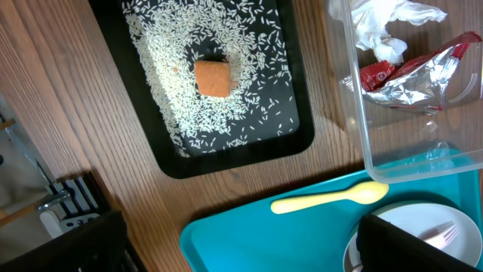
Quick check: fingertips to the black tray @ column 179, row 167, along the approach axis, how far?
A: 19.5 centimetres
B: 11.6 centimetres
A

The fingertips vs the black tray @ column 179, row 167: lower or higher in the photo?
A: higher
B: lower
B

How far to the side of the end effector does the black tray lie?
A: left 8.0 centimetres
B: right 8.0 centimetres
A

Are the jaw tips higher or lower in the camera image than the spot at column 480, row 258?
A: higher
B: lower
A

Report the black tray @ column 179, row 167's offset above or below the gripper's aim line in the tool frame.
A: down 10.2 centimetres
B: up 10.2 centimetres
A

